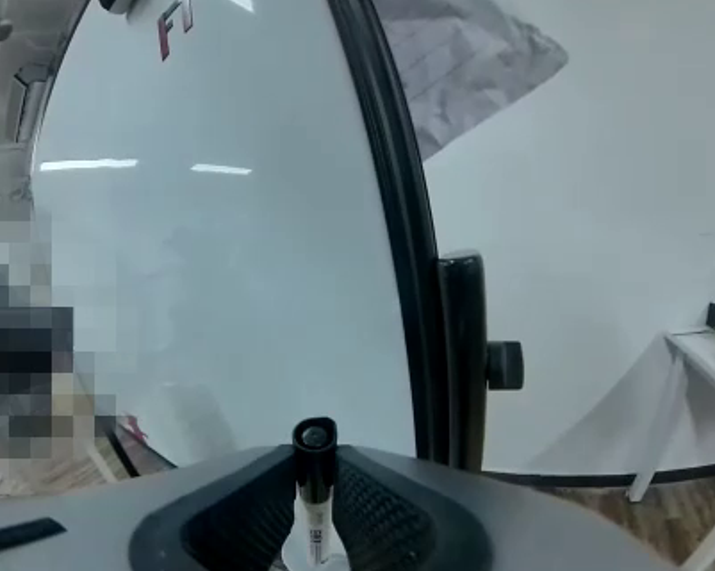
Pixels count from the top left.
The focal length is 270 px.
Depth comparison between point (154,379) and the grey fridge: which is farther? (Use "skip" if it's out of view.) skip
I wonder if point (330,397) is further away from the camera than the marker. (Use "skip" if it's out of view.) yes
